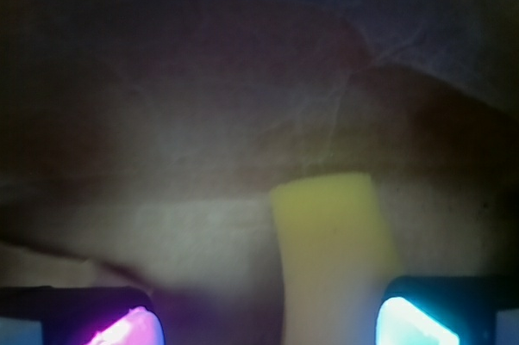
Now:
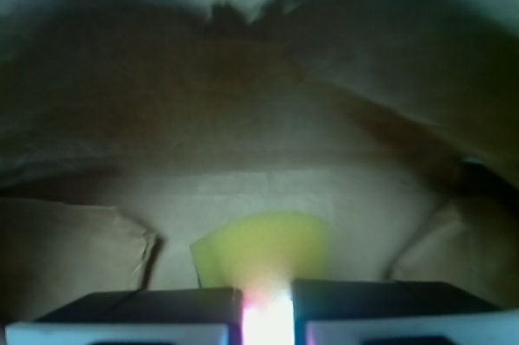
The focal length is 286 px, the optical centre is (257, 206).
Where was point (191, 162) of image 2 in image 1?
[199, 183]
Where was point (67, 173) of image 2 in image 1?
[37, 200]
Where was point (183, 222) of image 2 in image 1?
[189, 265]
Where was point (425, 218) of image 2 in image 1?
[512, 253]
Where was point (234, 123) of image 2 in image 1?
[258, 129]
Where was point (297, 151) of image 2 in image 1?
[343, 166]
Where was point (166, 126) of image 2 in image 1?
[163, 136]
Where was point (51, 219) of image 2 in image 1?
[19, 261]
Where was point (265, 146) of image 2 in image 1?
[299, 160]
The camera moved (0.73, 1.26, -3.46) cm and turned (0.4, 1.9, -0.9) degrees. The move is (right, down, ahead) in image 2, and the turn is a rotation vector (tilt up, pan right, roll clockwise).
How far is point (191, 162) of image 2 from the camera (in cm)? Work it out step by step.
Match in image 1: (199, 183)
Lens distortion: small
With the camera's turn undone = (199, 183) rotated by (-0.4, -1.9, 0.9) degrees = (189, 184)
Disparity in y = 184 - 162 = 22 px
Pixels from centre = 184 - 206 = -22 px
Depth = (focal length * move down - pixels from centre * move ahead) / disparity = (286 * 1.26 - (-22) * (-3.46)) / 22 = (360.36 - 76.12) / 22 = 284.24 / 22 = 12.9 cm
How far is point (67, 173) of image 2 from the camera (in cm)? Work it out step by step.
Match in image 1: (37, 200)
Lens distortion: too large to triangulate
Depth by eye ~ 12.8 cm
